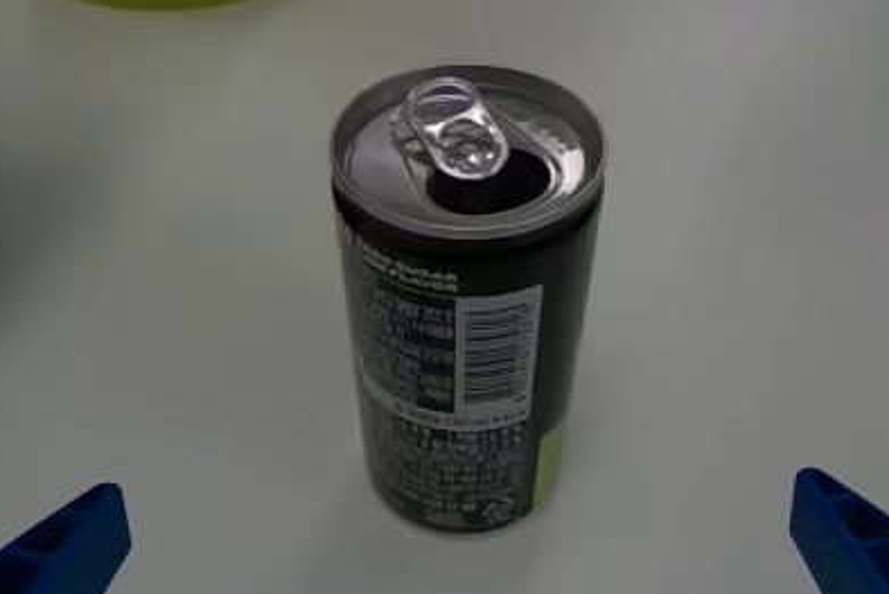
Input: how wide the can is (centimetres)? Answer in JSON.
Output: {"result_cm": 4.8}
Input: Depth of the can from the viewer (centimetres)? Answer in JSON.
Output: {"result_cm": 16.1}
